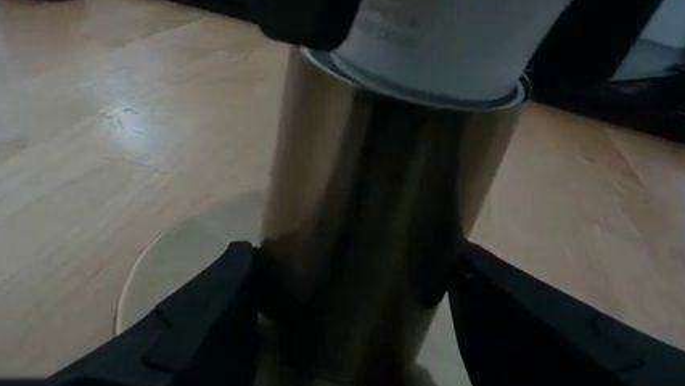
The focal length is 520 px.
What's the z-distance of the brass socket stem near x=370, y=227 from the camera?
0.087 m
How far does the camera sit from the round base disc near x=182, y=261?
0.148 m
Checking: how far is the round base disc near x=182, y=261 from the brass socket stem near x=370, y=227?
0.080 m
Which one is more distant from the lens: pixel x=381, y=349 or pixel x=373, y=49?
Pixel x=381, y=349
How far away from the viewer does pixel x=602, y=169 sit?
0.300 m
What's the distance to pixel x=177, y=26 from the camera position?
0.355 m
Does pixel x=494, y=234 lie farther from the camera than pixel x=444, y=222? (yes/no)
Yes
